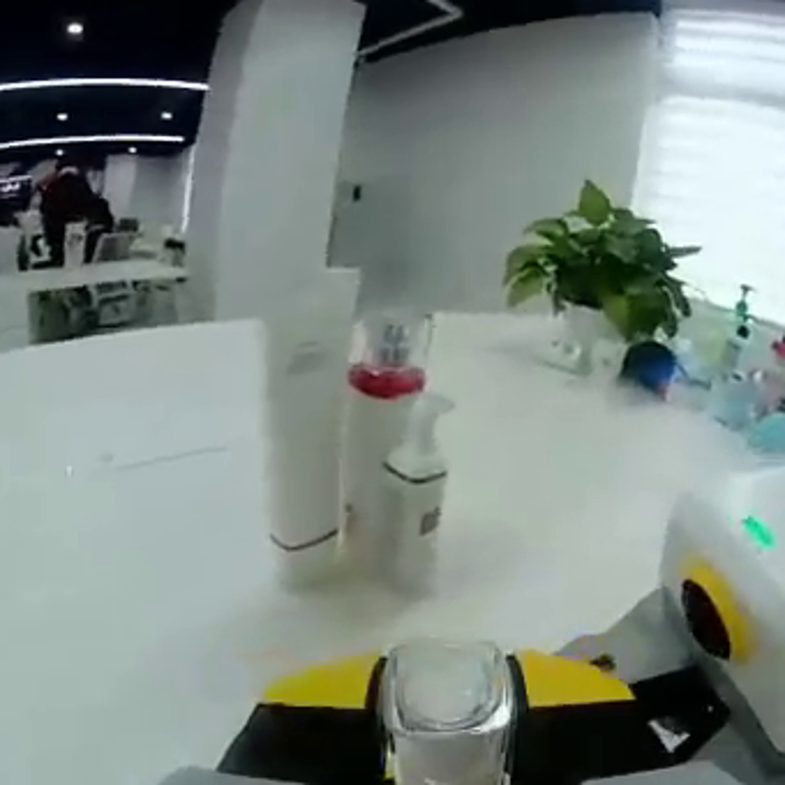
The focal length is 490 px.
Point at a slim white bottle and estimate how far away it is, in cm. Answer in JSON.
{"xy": [412, 483], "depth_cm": 26.5}
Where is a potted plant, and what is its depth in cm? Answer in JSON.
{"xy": [603, 262], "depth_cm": 84.6}
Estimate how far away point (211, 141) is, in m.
2.170
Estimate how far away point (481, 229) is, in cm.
257.9
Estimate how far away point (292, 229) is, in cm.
244.9
